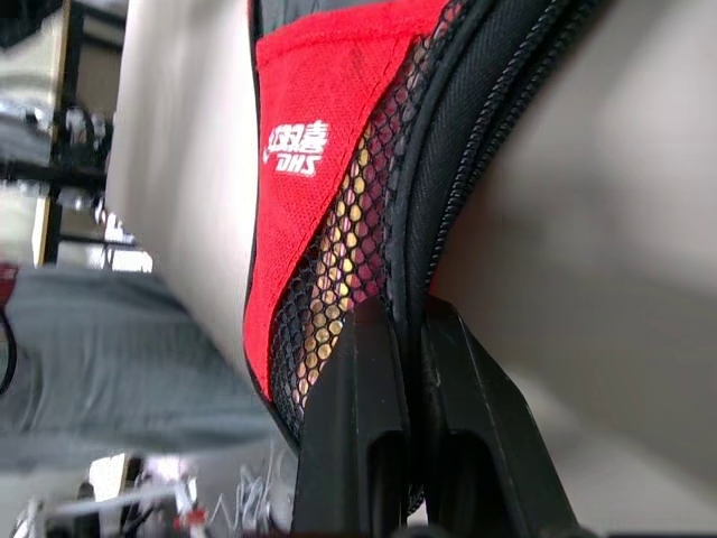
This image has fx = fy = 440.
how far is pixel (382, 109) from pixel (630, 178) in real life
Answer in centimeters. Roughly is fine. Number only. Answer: 5
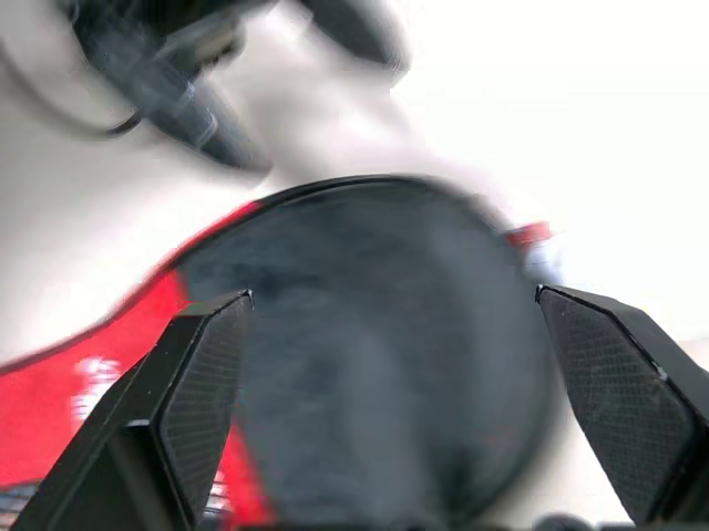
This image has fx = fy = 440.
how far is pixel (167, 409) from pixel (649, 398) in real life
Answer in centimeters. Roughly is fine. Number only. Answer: 7
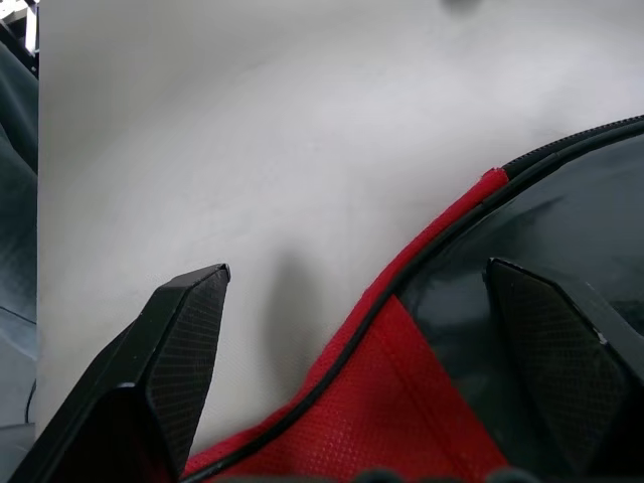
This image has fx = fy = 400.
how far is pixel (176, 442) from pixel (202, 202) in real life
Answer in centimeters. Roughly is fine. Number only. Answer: 10
